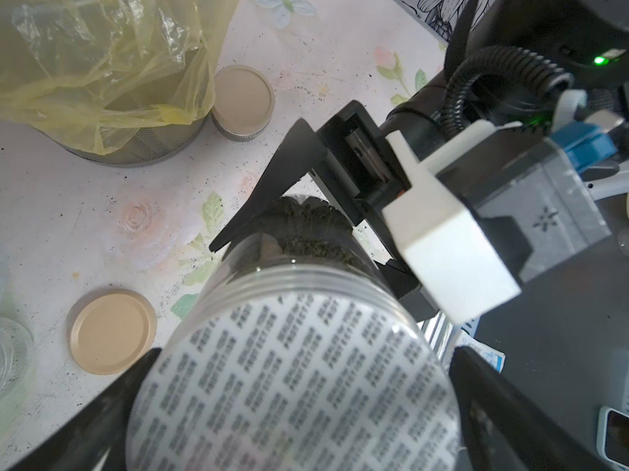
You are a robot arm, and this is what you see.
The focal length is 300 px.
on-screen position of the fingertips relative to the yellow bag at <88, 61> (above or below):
below
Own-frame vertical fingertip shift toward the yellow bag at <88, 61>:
up
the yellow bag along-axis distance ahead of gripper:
0.09 meters
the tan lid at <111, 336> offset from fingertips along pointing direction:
0.17 meters
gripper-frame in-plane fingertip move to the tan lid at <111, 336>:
left by 0.22 meters, down by 0.19 meters
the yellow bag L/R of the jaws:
left
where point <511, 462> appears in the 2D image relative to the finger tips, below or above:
below
